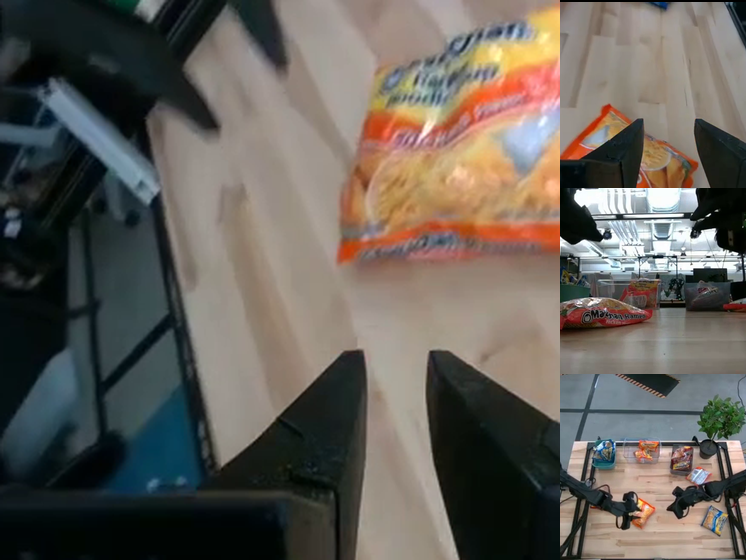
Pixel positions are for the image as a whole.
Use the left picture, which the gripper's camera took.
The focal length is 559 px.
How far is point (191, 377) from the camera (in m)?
0.41
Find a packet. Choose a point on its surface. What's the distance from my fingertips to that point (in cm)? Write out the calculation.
Where the fingertips would meet: at (406, 384), depth ≈ 10.9 cm
Packet: at (468, 145), depth ≈ 24.5 cm
Forward = object depth - fingertip depth = 24.5 - 10.9 = 13.6 cm
Right of the fingertips ≈ 4.1 cm
Down from the fingertips ≈ -8.2 cm
Total distance = sqrt(forward^2 + right^2 + down^2) = sqrt(13.6^2 + 4.1^2 + (-8.2)^2) = 16.4 cm
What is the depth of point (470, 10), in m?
0.31
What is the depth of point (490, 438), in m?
0.07
